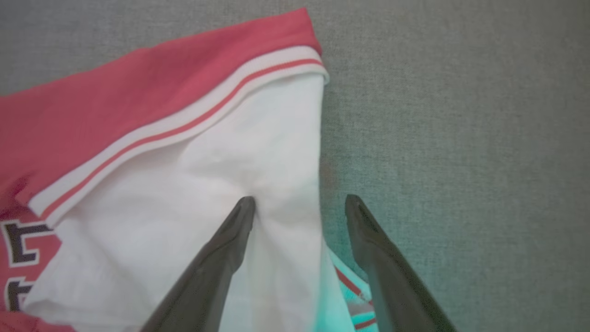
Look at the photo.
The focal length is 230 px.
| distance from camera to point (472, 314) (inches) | 4.7 |
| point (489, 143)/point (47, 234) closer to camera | point (47, 234) |
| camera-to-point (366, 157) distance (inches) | 5.0 |
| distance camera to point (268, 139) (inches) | 4.0 |
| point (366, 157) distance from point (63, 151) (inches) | 6.4 |
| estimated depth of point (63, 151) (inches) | 4.5 |
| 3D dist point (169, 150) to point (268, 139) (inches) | 2.0 |
